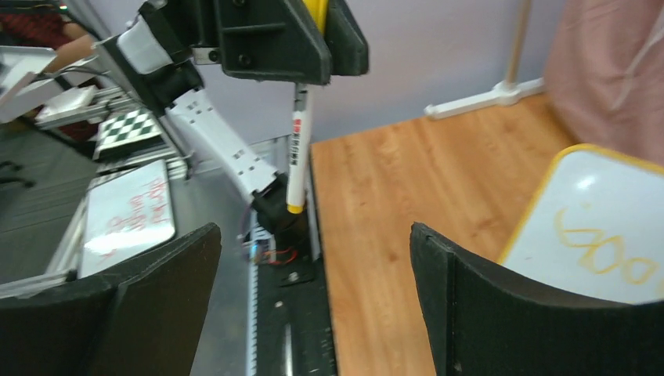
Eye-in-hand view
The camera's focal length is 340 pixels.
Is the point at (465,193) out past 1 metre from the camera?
no

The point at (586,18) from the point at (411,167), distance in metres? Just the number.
0.365

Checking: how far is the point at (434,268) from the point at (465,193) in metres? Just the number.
0.552

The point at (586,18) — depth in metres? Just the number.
0.519

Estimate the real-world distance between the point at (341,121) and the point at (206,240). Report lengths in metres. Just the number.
0.732

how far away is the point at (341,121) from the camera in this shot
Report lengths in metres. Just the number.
0.837

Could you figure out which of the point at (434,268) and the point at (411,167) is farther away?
point at (411,167)

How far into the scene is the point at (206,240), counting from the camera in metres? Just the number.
0.132

